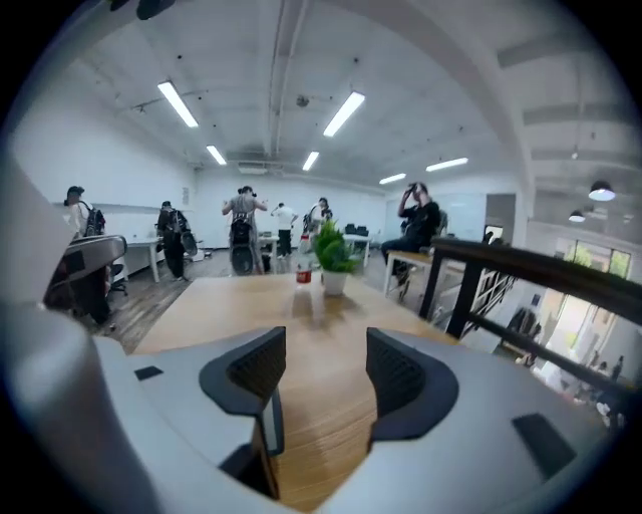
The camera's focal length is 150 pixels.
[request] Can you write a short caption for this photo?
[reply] A gripper reaches over a wooden tabletop in a busy, white-walled workspace.
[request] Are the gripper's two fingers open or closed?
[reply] The fingers are open, with a gap between them.
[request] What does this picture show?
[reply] A fisheye view from a gripper over a wooden table with a potted plant and a small red item on it, in a bright white room where several people are standing or sitting in the background.
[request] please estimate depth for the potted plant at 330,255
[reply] Approx. 0.52 m.
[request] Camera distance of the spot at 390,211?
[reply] Approx. 6.66 m.
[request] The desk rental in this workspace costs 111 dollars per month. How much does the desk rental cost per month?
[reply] 111 dollars
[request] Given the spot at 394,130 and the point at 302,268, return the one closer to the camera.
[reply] The point at 302,268.
